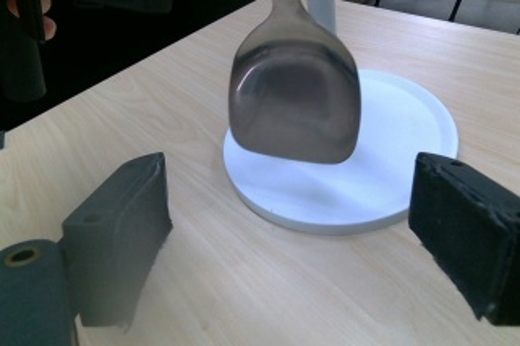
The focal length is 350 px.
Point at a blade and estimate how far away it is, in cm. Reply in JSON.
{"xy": [297, 104], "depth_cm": 22.6}
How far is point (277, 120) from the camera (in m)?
0.234
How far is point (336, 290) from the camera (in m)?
0.231
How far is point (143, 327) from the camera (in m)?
0.239
